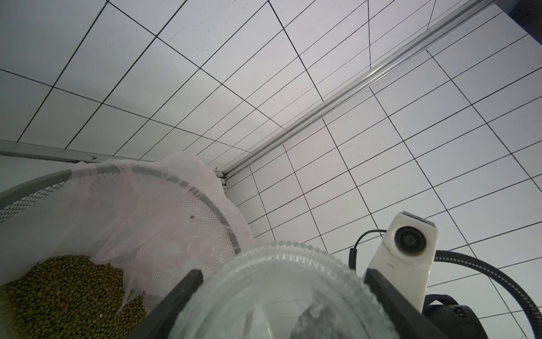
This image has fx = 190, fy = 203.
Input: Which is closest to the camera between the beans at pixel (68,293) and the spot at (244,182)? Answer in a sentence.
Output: In the depth comparison of the beans at pixel (68,293) and the spot at (244,182), the closer one is the beans at pixel (68,293).
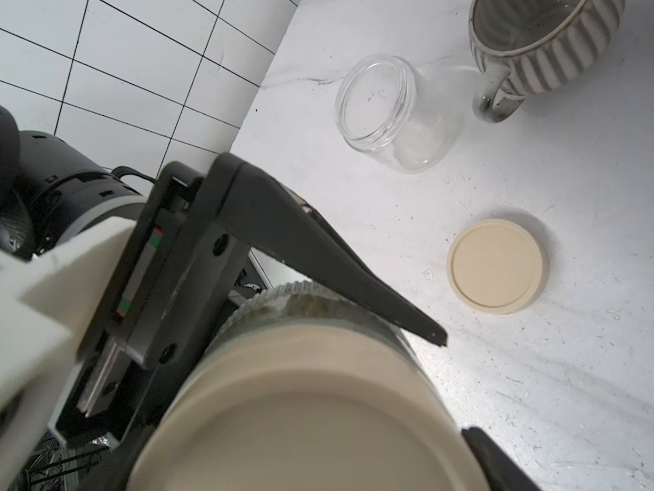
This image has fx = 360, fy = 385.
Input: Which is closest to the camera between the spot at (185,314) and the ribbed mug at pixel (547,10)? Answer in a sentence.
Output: In the depth comparison of the spot at (185,314) and the ribbed mug at pixel (547,10), the closer one is the spot at (185,314).
